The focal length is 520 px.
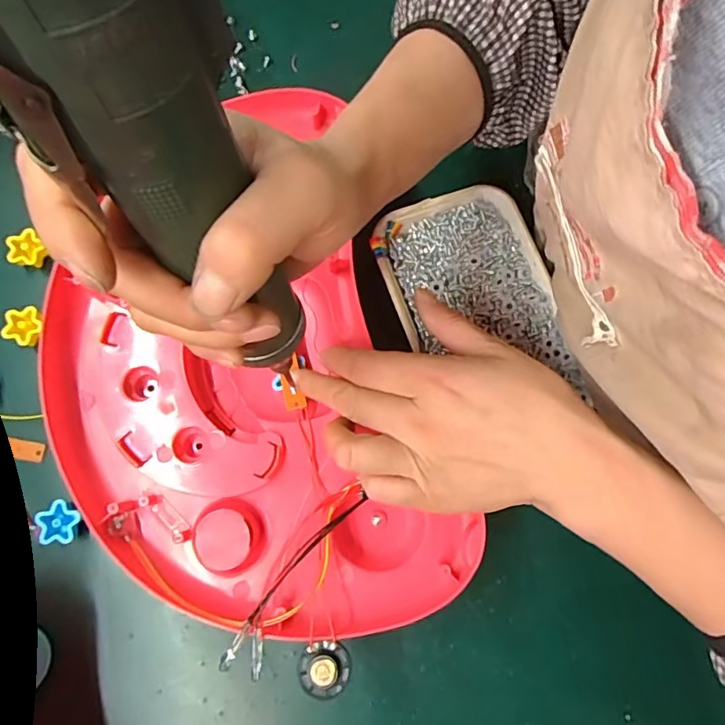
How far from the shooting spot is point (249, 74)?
0.416 metres

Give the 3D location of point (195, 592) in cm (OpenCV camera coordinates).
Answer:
(-9.7, 13.4, 30.2)

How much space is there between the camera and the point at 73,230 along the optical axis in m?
0.144

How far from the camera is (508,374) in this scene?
0.860 feet

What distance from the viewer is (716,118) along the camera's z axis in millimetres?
161

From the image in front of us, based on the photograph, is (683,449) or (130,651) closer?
(683,449)

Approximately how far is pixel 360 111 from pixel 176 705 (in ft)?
1.136

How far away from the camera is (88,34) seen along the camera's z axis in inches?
3.99

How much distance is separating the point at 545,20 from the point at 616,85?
0.358ft

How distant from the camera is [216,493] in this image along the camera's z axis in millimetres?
307

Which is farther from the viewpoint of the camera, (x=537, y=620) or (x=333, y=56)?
(x=333, y=56)

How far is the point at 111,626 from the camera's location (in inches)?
12.70

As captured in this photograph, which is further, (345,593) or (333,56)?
(333,56)

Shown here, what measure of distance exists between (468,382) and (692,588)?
14.2 cm

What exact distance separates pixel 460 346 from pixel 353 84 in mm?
280

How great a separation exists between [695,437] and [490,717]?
0.225 m

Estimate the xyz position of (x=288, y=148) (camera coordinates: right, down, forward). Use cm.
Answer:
(-2.4, -6.9, 16.7)

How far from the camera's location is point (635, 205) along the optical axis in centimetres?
17.3

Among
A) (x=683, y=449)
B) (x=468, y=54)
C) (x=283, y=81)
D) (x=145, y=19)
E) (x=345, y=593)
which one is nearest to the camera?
(x=145, y=19)

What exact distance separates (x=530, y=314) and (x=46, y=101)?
30.3 centimetres

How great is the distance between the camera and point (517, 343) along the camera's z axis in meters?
0.349

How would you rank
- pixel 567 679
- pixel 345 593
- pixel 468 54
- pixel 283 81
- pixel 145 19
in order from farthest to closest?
pixel 283 81 > pixel 567 679 > pixel 345 593 > pixel 468 54 > pixel 145 19

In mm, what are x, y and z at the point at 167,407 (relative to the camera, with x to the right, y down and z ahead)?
(-119, 28, 317)
